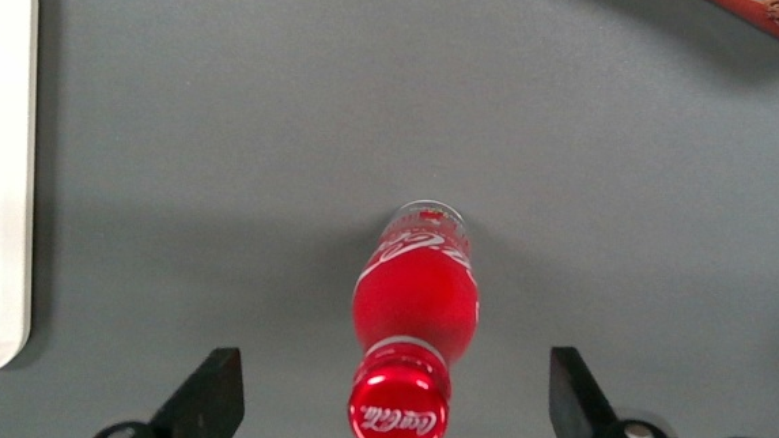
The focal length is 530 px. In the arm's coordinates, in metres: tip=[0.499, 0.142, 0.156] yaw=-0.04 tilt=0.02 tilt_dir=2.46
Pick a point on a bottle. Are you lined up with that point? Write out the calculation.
Bottle: pixel (416, 312)
Spot straight below the gripper: (390, 357)
Error right in the picture: about 0.006 m
Error up in the picture: about 0.001 m
Picture right, in the arm's axes = (cos(yaw), sin(yaw)) = (cos(-0.04), sin(-0.04)) = (0.999, -0.040)
Picture up, in the arm's axes = (-sin(yaw), cos(yaw)) = (0.040, 0.999)
Move = error right * picture right + error up * picture up = 0.006 * (0.999, -0.040) + 0.001 * (0.040, 0.999) = (0.006, 0.001) m
Target = tip + move = (0.499, 0.142) + (0.006, 0.001) = (0.505, 0.143) m
Distance to move = sqrt(0.006^2 + 0.001^2) = 0.006 m
Lined up (within 0.02 m)? 0.006 < 0.02, so yes
